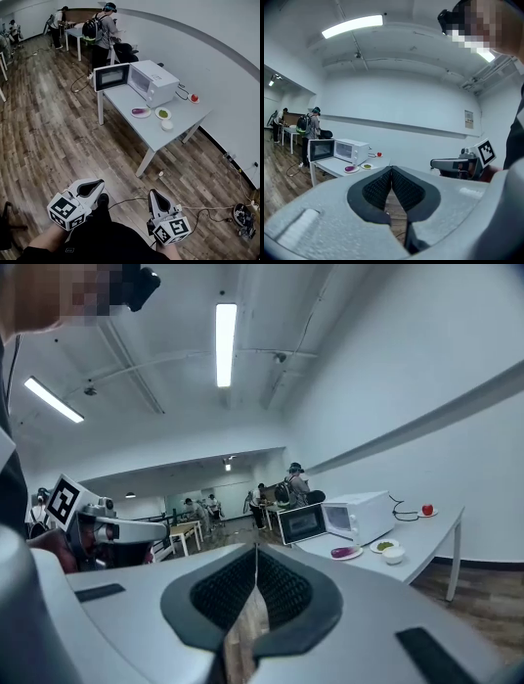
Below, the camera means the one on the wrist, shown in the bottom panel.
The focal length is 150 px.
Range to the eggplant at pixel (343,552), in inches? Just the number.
26.8
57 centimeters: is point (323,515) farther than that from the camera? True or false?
True
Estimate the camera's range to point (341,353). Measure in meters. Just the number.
1.524
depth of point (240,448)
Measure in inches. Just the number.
128.6
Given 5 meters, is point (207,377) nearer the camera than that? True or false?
True
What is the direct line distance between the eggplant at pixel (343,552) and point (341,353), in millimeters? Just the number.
2302
